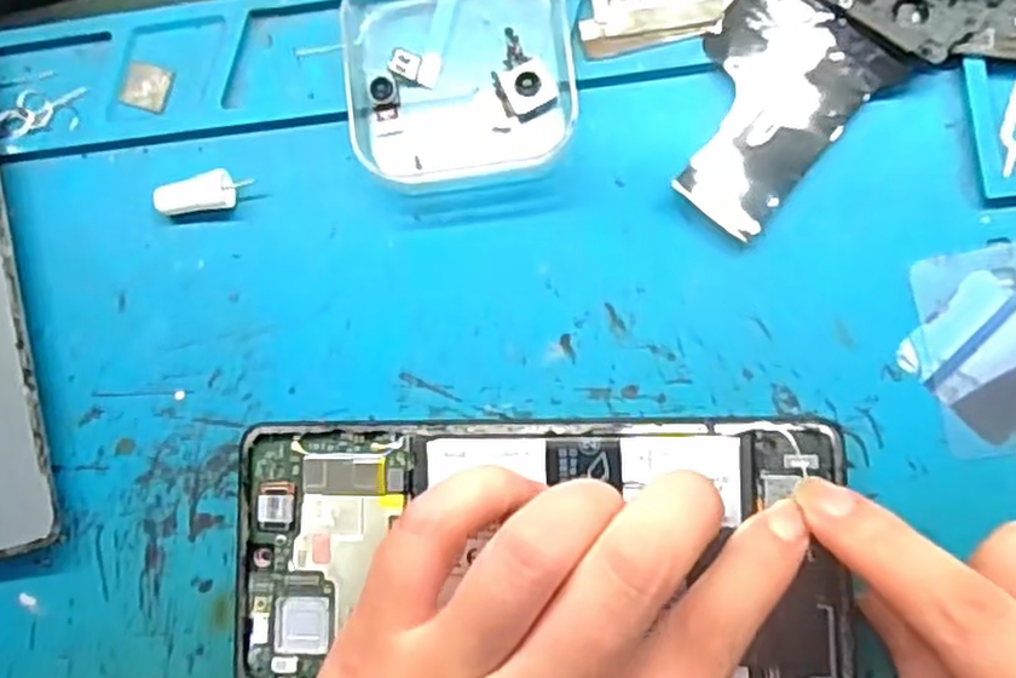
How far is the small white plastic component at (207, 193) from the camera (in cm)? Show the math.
Opposite edges: (152, 199), (250, 186)
Real span: about 2.9 cm
Span in the image = sqrt((250 - 152)^2 + (199 - 186)^2) = 99 px
Focal length: about 850 px
Distance from the camera = focal length * real span / span in the image = 850 * 2.9 / 99 = 24.9 cm
